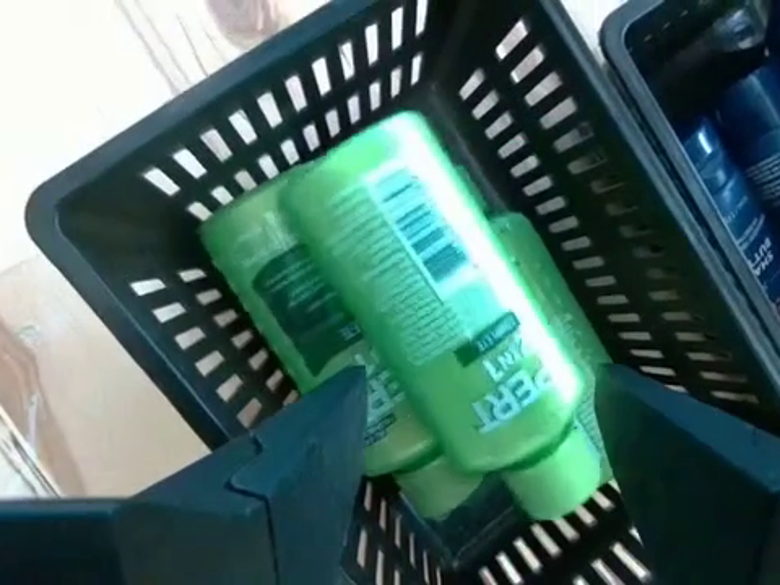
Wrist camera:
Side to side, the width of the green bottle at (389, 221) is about 3.6 cm.
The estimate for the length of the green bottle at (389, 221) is 10.1 cm.
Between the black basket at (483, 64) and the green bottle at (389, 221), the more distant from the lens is the black basket.
